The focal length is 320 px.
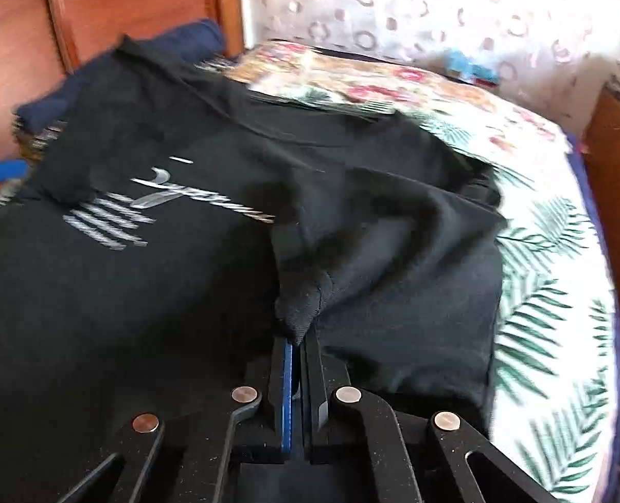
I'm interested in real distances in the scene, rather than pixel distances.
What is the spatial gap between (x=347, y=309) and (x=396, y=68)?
1.362 metres

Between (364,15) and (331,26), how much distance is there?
23.7cm

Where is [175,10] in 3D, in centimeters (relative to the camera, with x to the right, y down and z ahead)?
(-48.0, -88.6, 83.8)

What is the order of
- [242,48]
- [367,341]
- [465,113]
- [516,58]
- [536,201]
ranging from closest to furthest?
[367,341], [536,201], [465,113], [516,58], [242,48]

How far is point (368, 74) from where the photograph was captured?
1.124 m

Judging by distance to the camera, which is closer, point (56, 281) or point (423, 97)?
point (56, 281)

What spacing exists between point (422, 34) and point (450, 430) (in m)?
2.060

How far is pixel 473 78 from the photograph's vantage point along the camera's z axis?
1.397 m

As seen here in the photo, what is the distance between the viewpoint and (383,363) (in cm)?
13.4

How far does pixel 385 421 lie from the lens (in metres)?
0.064

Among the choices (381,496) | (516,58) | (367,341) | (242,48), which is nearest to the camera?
(381,496)

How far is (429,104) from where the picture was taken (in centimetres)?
98.9

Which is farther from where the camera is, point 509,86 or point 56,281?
point 509,86

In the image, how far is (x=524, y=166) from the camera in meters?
0.796

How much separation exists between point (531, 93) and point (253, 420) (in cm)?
214.9

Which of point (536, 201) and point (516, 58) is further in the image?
point (516, 58)

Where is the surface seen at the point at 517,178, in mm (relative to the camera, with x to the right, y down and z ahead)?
(208, -72, 263)

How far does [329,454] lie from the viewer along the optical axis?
0.063 metres

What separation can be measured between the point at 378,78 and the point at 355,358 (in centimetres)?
123.8

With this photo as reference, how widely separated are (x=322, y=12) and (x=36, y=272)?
2.129 meters

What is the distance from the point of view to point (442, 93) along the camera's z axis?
3.467 ft

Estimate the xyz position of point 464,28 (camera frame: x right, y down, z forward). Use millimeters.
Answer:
(910, -1286, 1342)

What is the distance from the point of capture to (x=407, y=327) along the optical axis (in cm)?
14.3
